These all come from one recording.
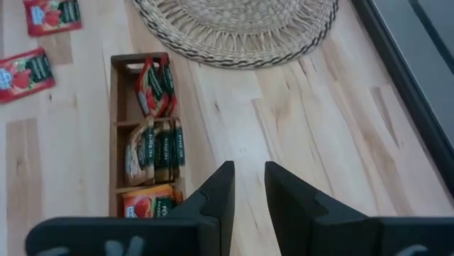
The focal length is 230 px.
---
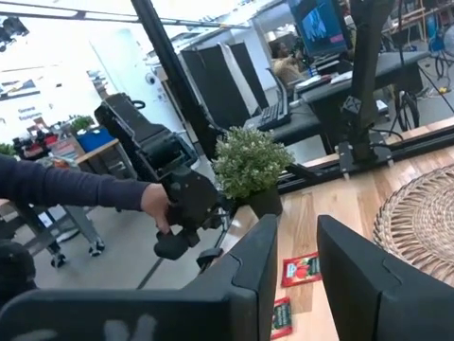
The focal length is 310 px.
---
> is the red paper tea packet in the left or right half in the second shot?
right
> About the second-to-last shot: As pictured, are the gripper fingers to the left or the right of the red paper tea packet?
right
